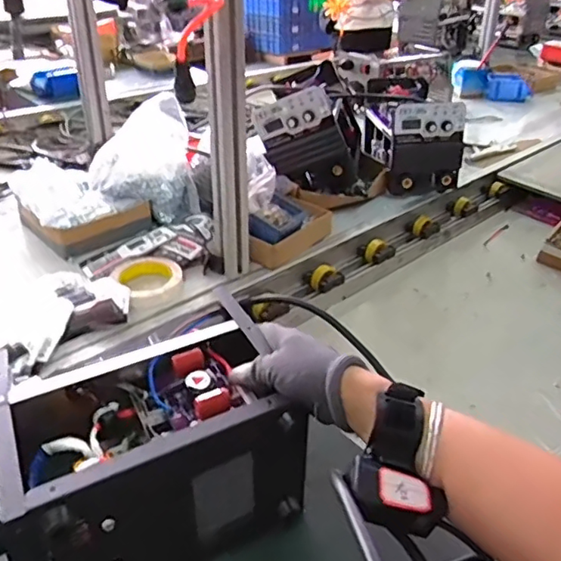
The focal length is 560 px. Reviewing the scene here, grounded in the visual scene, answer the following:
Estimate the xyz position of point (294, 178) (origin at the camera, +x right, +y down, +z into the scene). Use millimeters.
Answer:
(29, -205, 1098)

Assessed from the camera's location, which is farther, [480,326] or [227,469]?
[480,326]

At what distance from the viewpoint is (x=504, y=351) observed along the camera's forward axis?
0.884m

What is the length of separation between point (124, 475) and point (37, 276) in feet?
1.814

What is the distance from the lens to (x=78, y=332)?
0.762 m

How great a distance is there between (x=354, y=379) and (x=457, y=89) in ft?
5.869

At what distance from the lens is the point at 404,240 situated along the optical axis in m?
1.109

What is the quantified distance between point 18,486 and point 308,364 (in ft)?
0.720

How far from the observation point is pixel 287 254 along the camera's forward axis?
0.920 metres

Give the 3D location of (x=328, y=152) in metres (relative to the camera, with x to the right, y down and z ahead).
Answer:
(0.094, -0.250, 1.060)

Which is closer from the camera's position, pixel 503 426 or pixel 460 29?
pixel 503 426

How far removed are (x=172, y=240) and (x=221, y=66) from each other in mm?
325

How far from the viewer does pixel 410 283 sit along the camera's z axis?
101.4 centimetres

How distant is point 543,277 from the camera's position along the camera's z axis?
3.622 ft

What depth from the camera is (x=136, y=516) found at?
0.447 meters

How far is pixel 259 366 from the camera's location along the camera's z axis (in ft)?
1.580

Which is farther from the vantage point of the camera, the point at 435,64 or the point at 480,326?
the point at 435,64

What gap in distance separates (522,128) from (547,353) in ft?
4.001

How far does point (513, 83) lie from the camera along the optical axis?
6.288 feet

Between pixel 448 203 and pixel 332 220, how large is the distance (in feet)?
1.136

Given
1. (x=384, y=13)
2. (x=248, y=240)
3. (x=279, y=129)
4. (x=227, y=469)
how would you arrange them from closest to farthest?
(x=227, y=469) < (x=248, y=240) < (x=279, y=129) < (x=384, y=13)

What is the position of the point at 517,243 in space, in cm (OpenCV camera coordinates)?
(51.9, -8.1, 119.4)

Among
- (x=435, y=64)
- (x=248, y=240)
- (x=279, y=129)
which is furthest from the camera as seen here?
(x=435, y=64)
